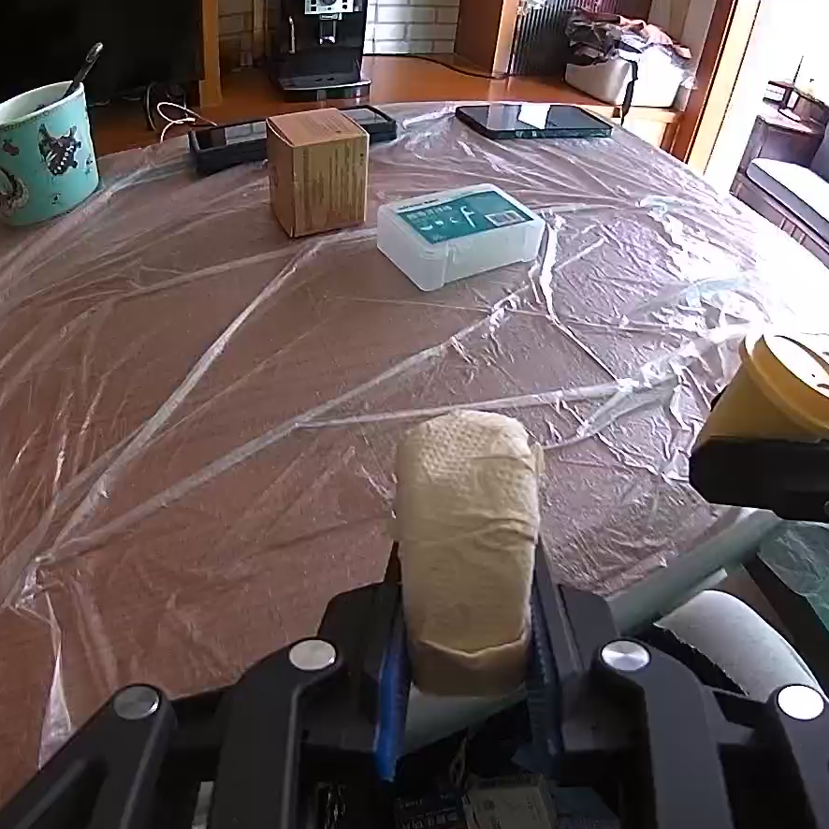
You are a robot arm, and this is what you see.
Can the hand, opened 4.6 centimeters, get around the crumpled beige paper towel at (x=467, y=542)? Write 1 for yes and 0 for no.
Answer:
1
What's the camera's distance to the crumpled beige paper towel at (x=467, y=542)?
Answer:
8.7 centimeters
